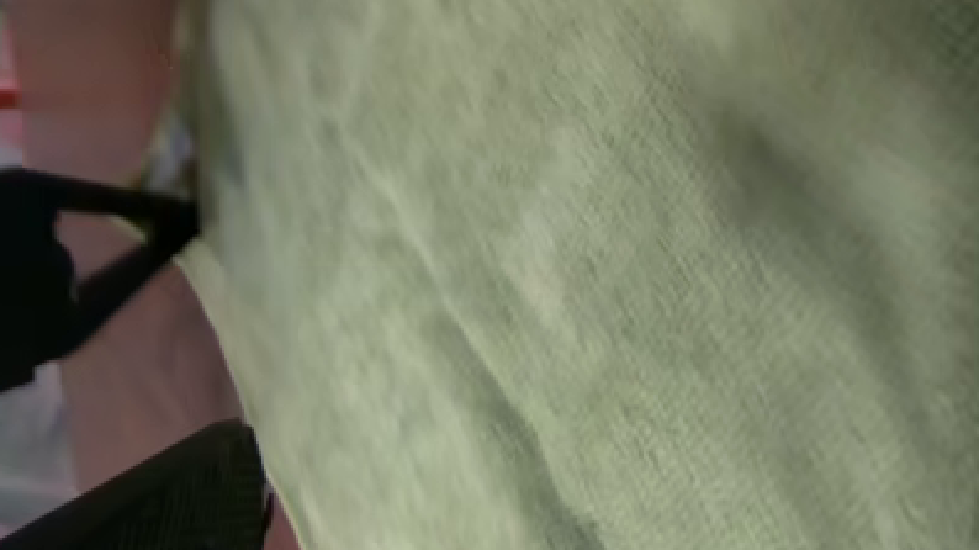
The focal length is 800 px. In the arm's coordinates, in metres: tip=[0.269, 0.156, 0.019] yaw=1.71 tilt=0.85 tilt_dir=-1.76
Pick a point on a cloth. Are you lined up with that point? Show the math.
Cloth: at (753, 287)
Going straight down, the gripper lands at: (762, 410)
Error right in the image ≈ -0.004 m
Error up in the image ≈ 0.018 m
Image right, in the arm's axes = (cos(yaw), sin(yaw)) = (cos(1.71), sin(1.71)) = (-0.139, 0.990)
Image up, in the arm's axes = (-sin(yaw), cos(yaw)) = (-0.990, -0.139)
Move = error right × image right + error up × image up = -0.004 × (-0.139, 0.990) + 0.018 × (-0.990, -0.139) = (-0.017, -0.006) m
Goal = tip + move = (0.269, 0.156) + (-0.017, -0.006) = (0.252, 0.150) m
Length of the move = √((-0.017)² + (-0.006)²) = 0.018 m
Lined up (within 0.02 m)? 0.018 < 0.02, so yes
